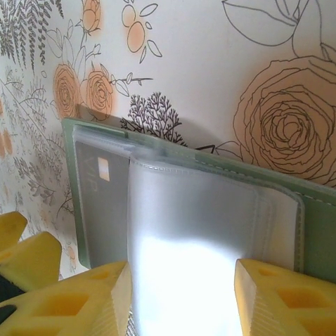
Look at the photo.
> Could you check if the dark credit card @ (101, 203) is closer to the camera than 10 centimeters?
No
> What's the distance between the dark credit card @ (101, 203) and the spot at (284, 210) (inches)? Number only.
4
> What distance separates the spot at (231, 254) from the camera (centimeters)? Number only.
9
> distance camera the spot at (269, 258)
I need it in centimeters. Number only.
9
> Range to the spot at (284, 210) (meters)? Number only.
0.08
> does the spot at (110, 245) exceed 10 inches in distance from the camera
No
